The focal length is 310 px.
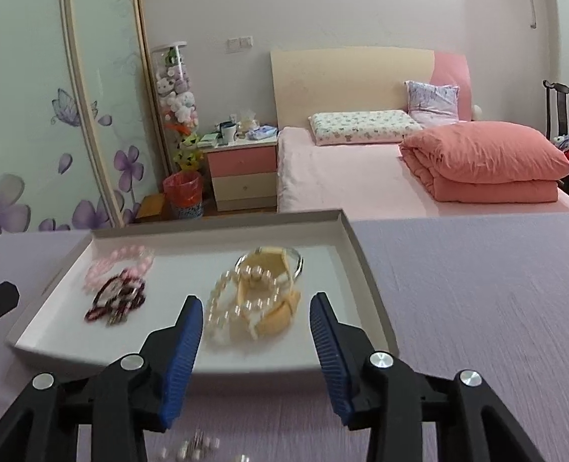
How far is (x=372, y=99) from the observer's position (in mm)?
1956

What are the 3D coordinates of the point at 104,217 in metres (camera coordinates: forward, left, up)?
(1.432, 0.943, 0.068)

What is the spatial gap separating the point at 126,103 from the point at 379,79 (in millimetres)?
1682

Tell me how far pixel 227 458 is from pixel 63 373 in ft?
0.513

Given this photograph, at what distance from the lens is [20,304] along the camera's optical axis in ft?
0.899

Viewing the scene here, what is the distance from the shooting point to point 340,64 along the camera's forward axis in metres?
1.858

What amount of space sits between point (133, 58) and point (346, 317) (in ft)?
7.036

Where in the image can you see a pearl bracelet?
(243, 300)

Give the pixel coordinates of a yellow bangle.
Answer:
(280, 320)

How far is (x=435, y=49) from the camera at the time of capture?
5.939 ft

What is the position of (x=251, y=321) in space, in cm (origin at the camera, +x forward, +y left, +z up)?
(23.0, 2.5, -6.9)

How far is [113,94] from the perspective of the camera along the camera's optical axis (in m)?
1.475

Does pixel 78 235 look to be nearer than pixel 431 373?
No

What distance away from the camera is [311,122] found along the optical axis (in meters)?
1.902

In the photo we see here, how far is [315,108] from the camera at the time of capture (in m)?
2.000

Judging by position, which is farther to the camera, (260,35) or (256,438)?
(260,35)

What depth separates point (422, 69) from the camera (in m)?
1.837

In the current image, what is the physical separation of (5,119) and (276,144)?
1493mm

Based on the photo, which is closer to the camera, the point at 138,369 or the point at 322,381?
the point at 138,369
